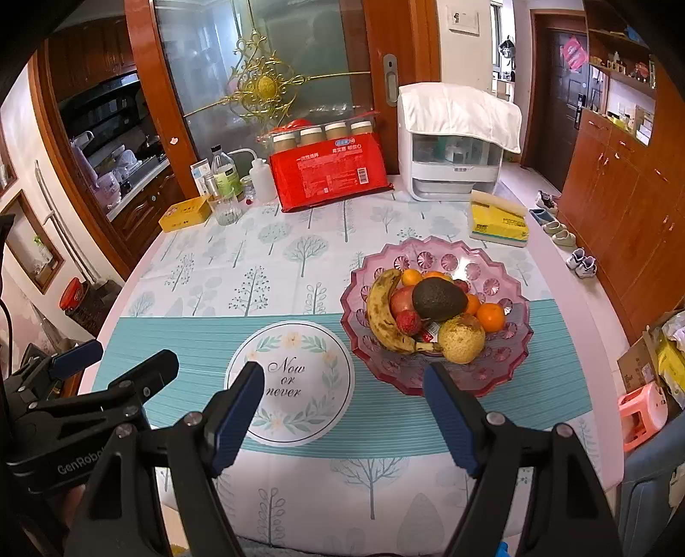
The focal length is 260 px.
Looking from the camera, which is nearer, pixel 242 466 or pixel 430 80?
pixel 242 466

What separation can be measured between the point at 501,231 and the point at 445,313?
0.299 meters

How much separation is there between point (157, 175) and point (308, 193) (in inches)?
60.44

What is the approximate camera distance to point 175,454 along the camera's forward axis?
2.19 inches

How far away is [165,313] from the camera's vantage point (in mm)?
476

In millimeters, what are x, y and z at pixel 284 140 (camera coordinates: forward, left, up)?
(569, 140, 341)

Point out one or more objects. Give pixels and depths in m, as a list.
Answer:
- pink fruit bowl (506, 377): 0.247 m
- avocado (439, 298): 0.312 m

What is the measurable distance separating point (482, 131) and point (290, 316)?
55.0cm

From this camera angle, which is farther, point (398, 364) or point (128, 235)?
point (128, 235)

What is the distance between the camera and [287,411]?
323 millimetres

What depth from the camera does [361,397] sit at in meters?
0.328

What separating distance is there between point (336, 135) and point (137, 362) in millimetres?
692

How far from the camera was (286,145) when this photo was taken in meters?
0.573

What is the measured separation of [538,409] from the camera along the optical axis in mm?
264

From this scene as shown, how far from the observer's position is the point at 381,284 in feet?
1.219

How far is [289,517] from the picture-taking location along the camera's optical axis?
21.9cm

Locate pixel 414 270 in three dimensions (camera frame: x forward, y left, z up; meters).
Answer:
(0.405, -0.115, 0.014)

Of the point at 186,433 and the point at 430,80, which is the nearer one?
the point at 186,433
